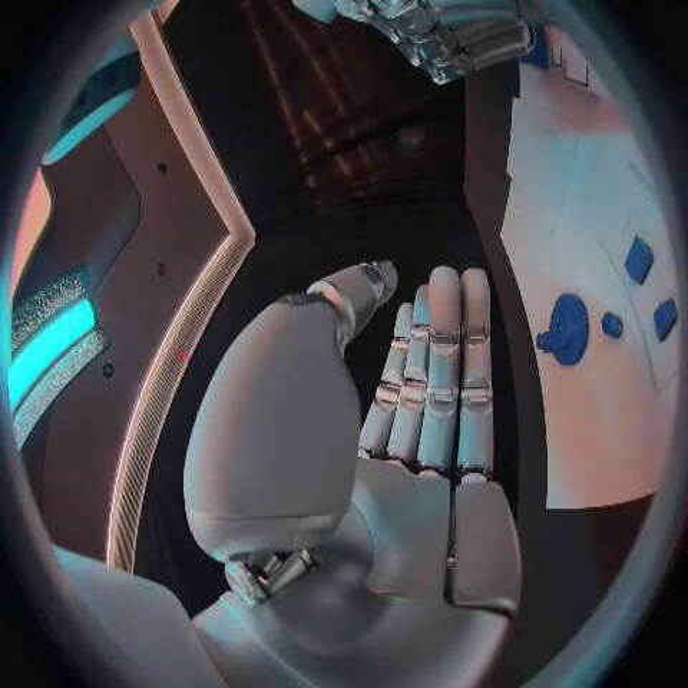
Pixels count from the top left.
estimated 3D distance, the surface at 220,168 to the surface at 225,212 = 0.4 m
depth of the surface at 225,212 = 1.6 m
depth at the surface at 220,168 = 1.4 m
